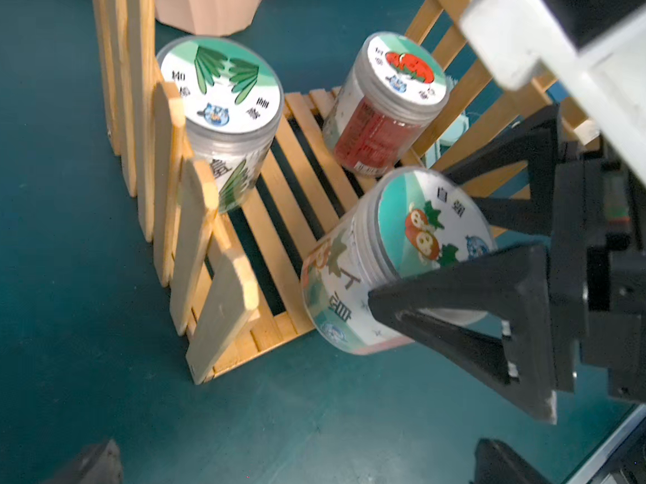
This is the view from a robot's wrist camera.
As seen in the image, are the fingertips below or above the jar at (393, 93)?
below
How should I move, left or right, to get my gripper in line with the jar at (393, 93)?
right
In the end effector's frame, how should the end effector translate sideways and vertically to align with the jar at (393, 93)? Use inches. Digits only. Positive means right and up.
(3.0, 2.0)
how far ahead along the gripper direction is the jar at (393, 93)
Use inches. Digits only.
9.3
